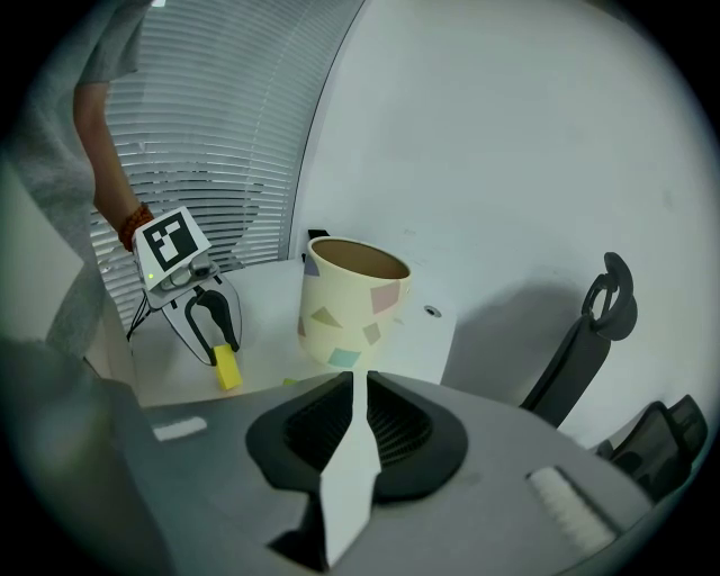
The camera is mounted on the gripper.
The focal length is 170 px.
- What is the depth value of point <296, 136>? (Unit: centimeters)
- 40.4 centimeters
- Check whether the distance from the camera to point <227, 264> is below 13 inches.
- no
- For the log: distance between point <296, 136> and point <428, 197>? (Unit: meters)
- 0.491 meters
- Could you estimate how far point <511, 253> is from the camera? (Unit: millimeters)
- 445 millimeters
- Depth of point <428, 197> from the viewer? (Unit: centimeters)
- 55.3 centimeters
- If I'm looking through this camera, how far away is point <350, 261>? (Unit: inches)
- 14.1 inches
